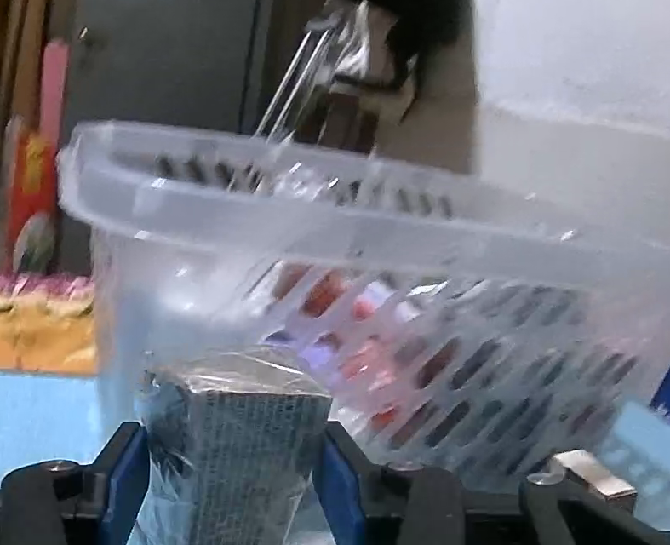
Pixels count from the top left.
### What's the distance to the spot at pixel x=532, y=5 from the camera position? Answer in a sentence.
The picture puts the spot at pixel x=532, y=5 at a depth of 108 centimeters.

### What distance is the spot at pixel x=265, y=106 from the camera at? Answer in a sentence.
The spot at pixel x=265, y=106 has a depth from the camera of 253 centimeters.

### depth from camera for the dark plastic-wrapped box seen at x=230, y=448
Answer in a sentence.
The dark plastic-wrapped box seen at x=230, y=448 appears at a camera distance of 13 centimeters.

### So how far away from us is the spot at pixel x=363, y=123 in this picture? Answer in a sentence.
The depth of the spot at pixel x=363, y=123 is 155 centimeters.

### Give me the depth of the spot at pixel x=403, y=89. Answer in a sentence.
Looking through the camera, the spot at pixel x=403, y=89 is about 136 centimeters away.

